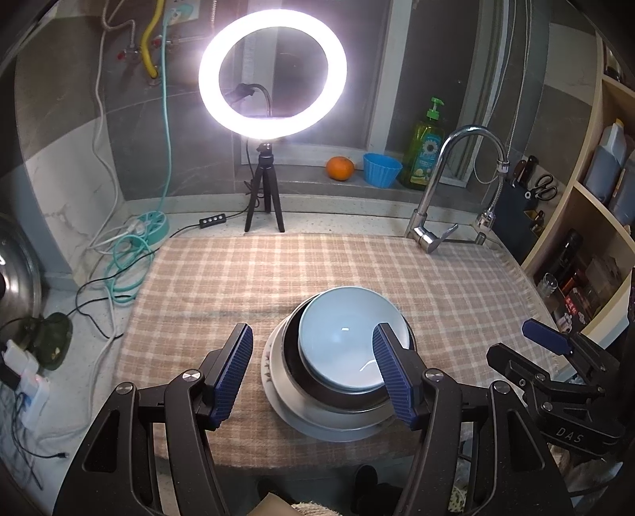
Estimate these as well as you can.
What's the camera depth reading for the point at (206, 112) in centimetres?

Relative to the camera, the point at (206, 112) sits at a depth of 43.9 centimeters.

Determine the distance from the point at (343, 62) to the point at (240, 226). Report lengths in centimetres.

The 3D distance between the point at (343, 62) and the point at (240, 226) comes to 43.6 centimeters.

How far away from the viewer does the point at (343, 62) sit in centimetres?

The camera is separated from the point at (343, 62) by 32.0 centimeters.

Need depth of the point at (375, 277) from the camera. Report lengths in centimetres.

The depth of the point at (375, 277) is 45.4 centimeters.

Range to the point at (108, 310) in centimetres?

The point at (108, 310) is at a depth of 34.9 centimeters.

How far away does the point at (240, 226) sit from the point where this was shot in centimetres?

The point at (240, 226) appears at a camera distance of 57.8 centimeters.

